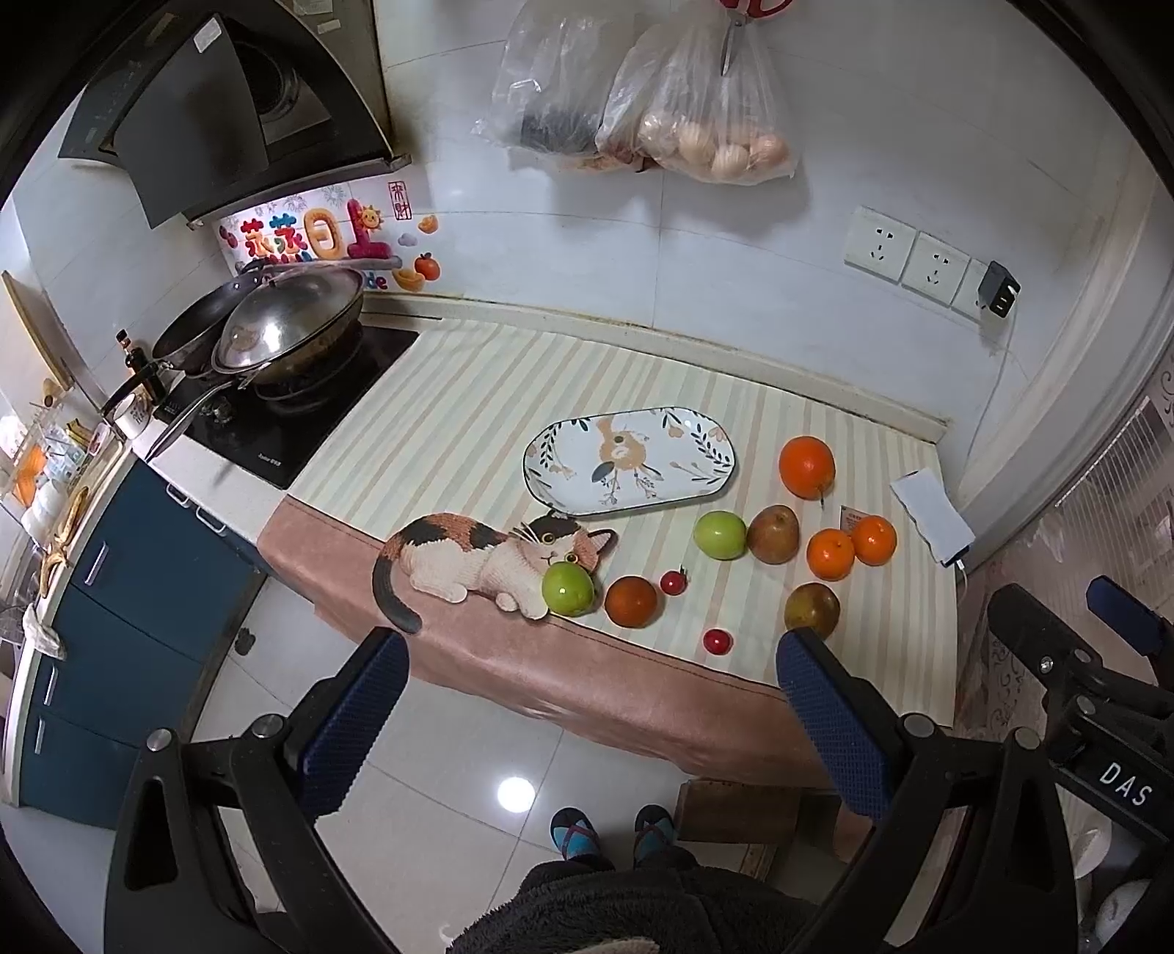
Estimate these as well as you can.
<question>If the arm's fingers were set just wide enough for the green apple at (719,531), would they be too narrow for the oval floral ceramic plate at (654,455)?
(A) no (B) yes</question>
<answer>B</answer>
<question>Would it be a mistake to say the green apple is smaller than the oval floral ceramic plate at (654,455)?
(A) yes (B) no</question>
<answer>B</answer>
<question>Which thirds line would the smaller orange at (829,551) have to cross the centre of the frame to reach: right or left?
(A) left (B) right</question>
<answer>A</answer>
